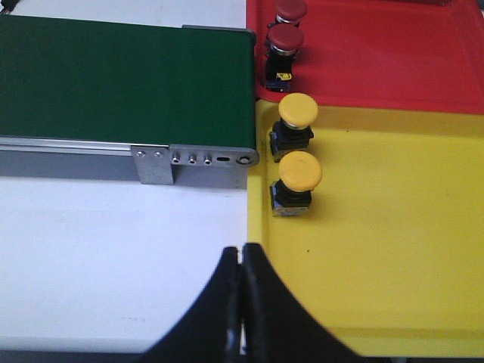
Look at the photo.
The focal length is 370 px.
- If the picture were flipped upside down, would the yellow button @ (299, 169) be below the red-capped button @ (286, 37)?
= no
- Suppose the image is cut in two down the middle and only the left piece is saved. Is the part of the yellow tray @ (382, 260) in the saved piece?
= no
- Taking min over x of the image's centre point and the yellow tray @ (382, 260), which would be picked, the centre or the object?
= the centre
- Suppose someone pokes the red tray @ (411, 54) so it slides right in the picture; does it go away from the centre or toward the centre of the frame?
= away from the centre
